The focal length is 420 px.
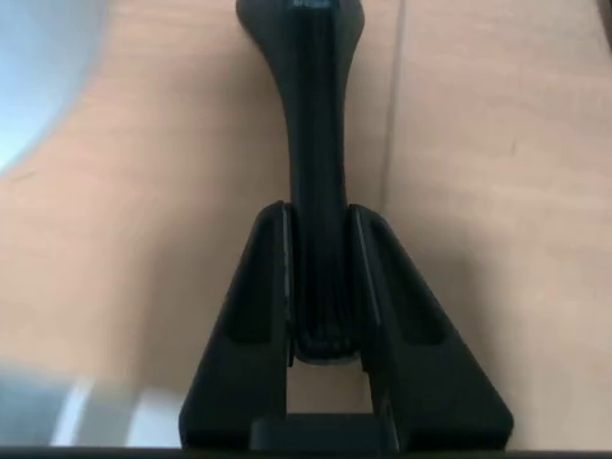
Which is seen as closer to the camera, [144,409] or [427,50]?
[144,409]

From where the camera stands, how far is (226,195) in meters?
0.164

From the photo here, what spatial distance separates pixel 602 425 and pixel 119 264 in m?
0.173

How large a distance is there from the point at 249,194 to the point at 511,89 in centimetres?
12.8

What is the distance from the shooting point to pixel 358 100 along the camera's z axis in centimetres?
18.6

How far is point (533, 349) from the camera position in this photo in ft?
0.483

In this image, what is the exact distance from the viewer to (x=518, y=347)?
147 millimetres

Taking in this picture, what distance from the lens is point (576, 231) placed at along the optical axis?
6.48 inches

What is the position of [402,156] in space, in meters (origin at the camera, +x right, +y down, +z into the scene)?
(0.040, -0.030, 0.175)

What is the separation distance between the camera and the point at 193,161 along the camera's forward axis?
0.169 metres

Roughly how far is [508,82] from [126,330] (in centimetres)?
19.2

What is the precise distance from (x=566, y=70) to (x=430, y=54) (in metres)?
0.062

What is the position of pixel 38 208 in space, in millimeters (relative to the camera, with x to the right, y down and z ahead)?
(-102, -8, 155)

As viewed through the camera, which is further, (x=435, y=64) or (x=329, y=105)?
(x=435, y=64)

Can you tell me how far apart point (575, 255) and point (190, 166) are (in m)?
0.153

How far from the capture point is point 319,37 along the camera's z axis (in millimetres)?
143

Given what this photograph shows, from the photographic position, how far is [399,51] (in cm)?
19.8

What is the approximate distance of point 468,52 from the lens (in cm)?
20.0

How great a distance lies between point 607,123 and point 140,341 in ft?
0.687

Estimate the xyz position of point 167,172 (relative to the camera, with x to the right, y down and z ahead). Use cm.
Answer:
(-5.6, -2.3, 16.6)

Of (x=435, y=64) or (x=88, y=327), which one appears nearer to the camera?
(x=88, y=327)
